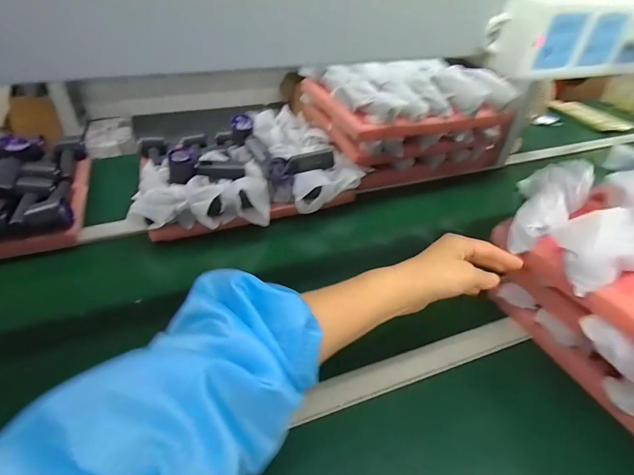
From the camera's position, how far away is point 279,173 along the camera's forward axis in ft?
2.450

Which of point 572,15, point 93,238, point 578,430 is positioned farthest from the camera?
point 93,238

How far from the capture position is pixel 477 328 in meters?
0.571

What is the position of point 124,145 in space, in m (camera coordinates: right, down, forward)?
(-1.354, -0.646, 2.508)

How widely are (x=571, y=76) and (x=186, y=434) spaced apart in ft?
1.185

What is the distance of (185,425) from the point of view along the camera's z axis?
0.644 ft

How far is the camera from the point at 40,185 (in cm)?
71.7

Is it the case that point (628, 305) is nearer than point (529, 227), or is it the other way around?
point (628, 305)

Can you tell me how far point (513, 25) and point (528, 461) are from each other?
0.665 metres

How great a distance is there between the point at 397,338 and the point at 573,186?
1.049 feet

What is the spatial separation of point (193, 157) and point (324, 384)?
50.9 cm

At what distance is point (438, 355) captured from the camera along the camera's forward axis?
537mm

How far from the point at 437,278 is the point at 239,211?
461 mm

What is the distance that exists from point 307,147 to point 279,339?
693mm

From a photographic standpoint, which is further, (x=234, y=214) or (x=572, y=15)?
(x=234, y=214)

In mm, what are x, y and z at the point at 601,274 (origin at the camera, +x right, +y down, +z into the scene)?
(322, 42, 424)

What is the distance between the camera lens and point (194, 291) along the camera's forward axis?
0.268 metres

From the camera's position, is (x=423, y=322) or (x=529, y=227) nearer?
(x=529, y=227)

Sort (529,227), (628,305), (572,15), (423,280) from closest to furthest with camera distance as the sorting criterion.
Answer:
(572,15), (423,280), (628,305), (529,227)

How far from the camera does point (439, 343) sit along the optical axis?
549 millimetres

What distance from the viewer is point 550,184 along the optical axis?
20.13 inches

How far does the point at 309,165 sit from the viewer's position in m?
0.767

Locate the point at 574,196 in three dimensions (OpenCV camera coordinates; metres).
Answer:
(0.354, -0.056, 0.510)
